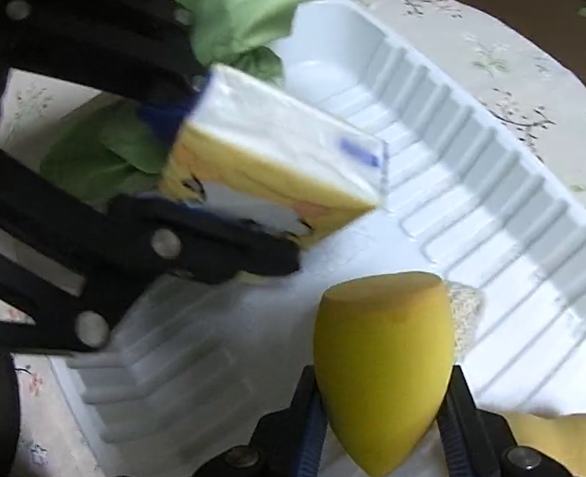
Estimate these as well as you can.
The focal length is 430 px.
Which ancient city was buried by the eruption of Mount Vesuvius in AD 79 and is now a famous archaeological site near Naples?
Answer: The city was Pompeii.
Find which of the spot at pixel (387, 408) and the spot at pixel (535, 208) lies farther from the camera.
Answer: the spot at pixel (535, 208)
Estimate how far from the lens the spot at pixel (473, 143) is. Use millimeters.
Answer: 168 millimetres
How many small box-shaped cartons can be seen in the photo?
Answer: There is one small box-shaped carton.
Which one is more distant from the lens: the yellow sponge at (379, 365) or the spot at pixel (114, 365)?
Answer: the spot at pixel (114, 365)
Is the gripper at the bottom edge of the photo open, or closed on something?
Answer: Closed on a yellow object
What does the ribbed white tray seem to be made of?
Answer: The ribbed white tray seems to be made of plastic.
